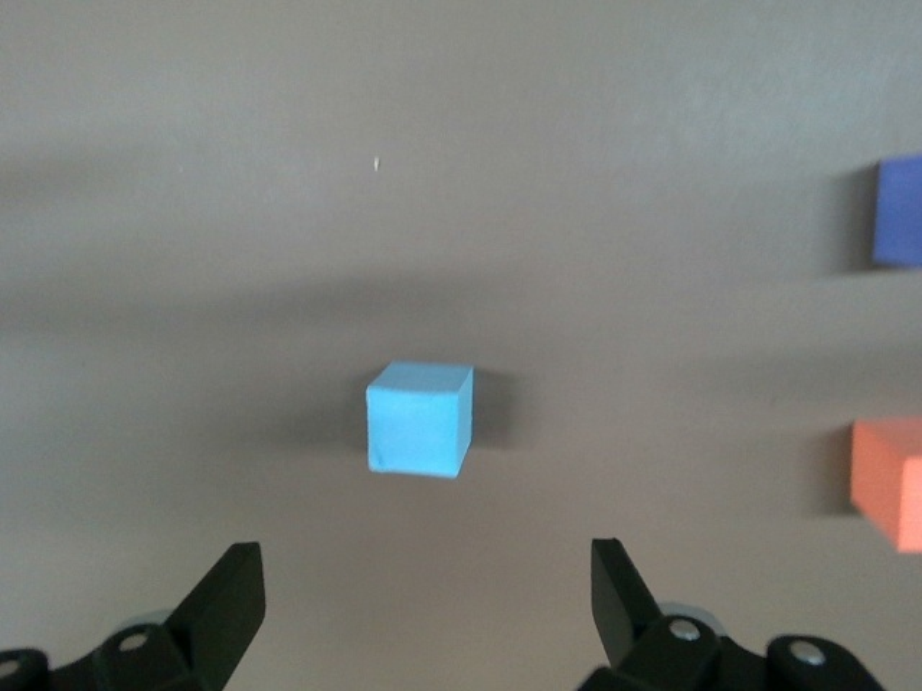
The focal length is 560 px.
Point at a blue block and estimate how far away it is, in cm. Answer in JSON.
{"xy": [421, 402], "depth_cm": 35.2}
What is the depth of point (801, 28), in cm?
31.8
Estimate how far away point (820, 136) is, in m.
0.329
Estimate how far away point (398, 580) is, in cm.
46.1
